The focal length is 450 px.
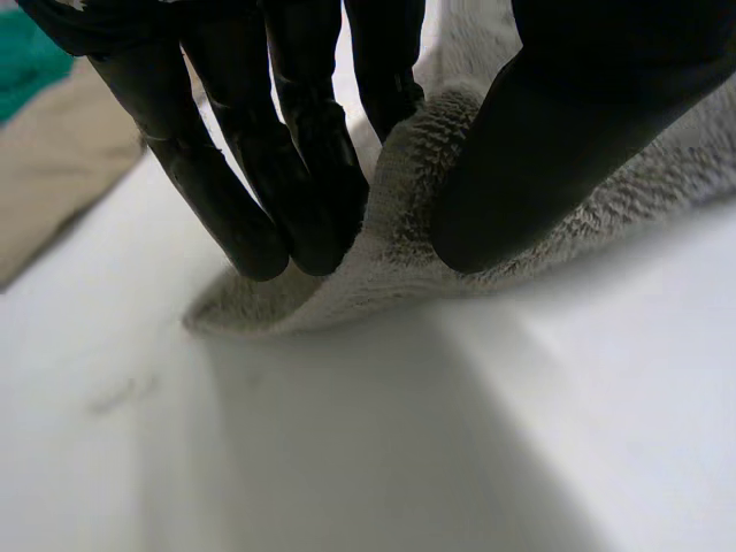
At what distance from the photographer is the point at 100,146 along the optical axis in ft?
0.805

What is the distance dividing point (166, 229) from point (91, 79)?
124mm

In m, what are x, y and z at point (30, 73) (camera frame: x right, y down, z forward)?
(-0.213, -0.130, 0.282)

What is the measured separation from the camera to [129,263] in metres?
0.202

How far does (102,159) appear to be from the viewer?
243 millimetres

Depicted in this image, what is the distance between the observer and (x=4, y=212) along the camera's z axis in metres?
0.214

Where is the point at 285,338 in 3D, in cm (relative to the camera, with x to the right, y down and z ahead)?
(-2.9, 2.1, 15.8)

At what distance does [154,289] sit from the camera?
0.189 meters

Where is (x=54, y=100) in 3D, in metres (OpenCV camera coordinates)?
(-0.173, -0.099, 0.247)

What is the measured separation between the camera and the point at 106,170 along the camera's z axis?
242 mm

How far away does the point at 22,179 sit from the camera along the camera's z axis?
0.222 metres

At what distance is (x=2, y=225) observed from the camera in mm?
211

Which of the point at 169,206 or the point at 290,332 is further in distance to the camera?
the point at 169,206

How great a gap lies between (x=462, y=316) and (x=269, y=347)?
0.067 m

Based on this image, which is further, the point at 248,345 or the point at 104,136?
the point at 104,136

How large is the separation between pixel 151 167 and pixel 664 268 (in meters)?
0.240

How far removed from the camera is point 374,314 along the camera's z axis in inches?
6.05

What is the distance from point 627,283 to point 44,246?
0.829 feet

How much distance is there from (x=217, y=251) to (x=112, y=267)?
0.052 metres

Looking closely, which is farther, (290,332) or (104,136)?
(104,136)

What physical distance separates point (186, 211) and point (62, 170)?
3.04 inches
